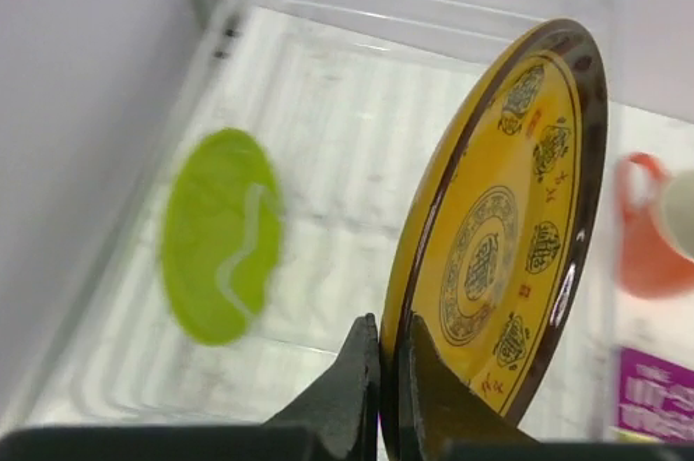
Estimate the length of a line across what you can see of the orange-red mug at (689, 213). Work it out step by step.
Real size: about 8.6 cm
Opposite edges: (688, 171), (693, 288)
Size in the image = sqrt((693 - 688)^2 + (288 - 171)^2) = 117 px
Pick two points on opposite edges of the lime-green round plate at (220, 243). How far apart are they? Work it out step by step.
Real size: about 14.7 cm
Opposite edges: (204, 343), (240, 129)
Size in the image = sqrt((240 - 204)^2 + (343 - 129)^2) = 217 px
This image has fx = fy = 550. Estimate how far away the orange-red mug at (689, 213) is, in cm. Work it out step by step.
Distance from the camera = focal length * real size / size in the image = 550 * 8.6 / 117 = 40.4 cm
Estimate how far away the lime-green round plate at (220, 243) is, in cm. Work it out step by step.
Distance from the camera = focal length * real size / size in the image = 550 * 14.7 / 217 = 37.3 cm
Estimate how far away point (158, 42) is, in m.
0.506
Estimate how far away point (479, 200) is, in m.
0.178
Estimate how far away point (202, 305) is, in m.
0.351
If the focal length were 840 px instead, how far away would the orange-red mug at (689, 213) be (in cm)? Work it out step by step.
Distance from the camera = focal length * real size / size in the image = 840 * 8.6 / 117 = 61.7 cm
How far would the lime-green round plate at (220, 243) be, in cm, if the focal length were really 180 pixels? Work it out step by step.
Distance from the camera = focal length * real size / size in the image = 180 * 14.7 / 217 = 12.2 cm
